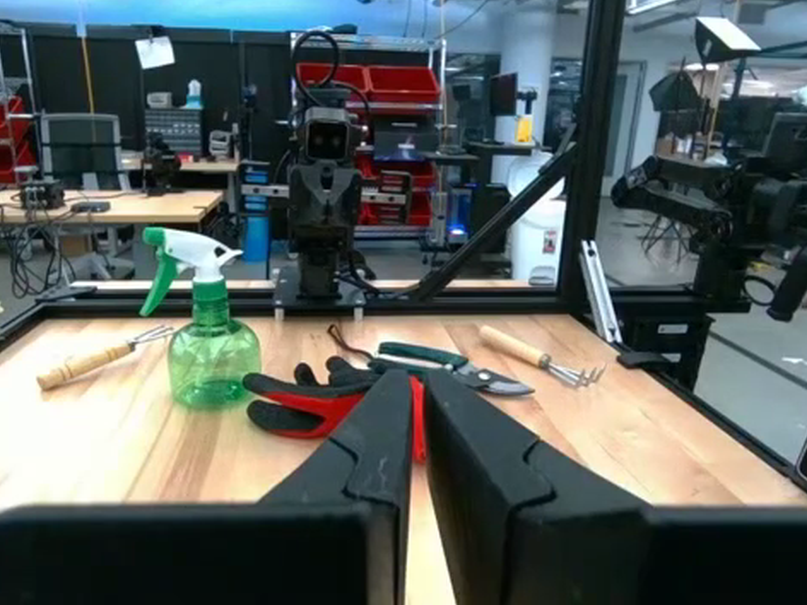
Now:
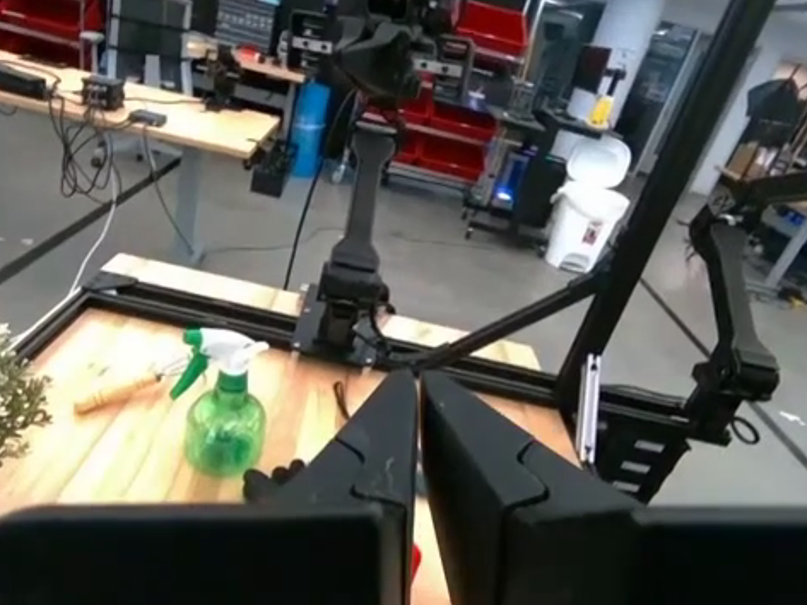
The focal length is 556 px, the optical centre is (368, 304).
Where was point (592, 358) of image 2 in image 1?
[586, 244]
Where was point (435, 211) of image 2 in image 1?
[396, 261]
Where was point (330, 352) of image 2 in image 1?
[316, 303]
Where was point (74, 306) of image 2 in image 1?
[29, 316]
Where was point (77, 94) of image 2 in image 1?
[16, 202]
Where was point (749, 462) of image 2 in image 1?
[772, 408]
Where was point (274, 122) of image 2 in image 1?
[218, 195]
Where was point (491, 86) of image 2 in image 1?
[417, 135]
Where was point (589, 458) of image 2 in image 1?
[616, 339]
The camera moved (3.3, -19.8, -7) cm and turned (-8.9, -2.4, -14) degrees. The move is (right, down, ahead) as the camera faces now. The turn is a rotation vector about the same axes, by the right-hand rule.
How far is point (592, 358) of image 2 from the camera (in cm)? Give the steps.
In image 1: (586, 244)
Lens distortion: small
Without the rotation = (586, 244) rotated by (8.9, 2.4, 14) degrees = (637, 214)
Parallax in y = 214 − 358 = -144 px
Pixels from centre = 214 − 304 = -90 px
Depth = (focal length × move down − pixels from centre × move ahead) ÷ parallax = (556 × (-19.8) − (-90) × (-7)) ÷ (-144) = (-11008.8 − 630) ÷ (-144) = -11638.8 ÷ (-144) = 80.8 cm
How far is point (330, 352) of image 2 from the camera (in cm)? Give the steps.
In image 1: (316, 303)
Lens distortion: small
Without the rotation = (316, 303) rotated by (8.9, 2.4, 14) degrees = (351, 207)
Parallax in y = 207 − 352 = -145 px
Pixels from centre = 207 − 304 = -97 px
Depth = (focal length × move down − pixels from centre × move ahead) ÷ parallax = (556 × (-19.8) − (-97) × (-7)) ÷ (-145) = (-11008.8 − 679) ÷ (-145) = -11687.8 ÷ (-145) = 80.6 cm
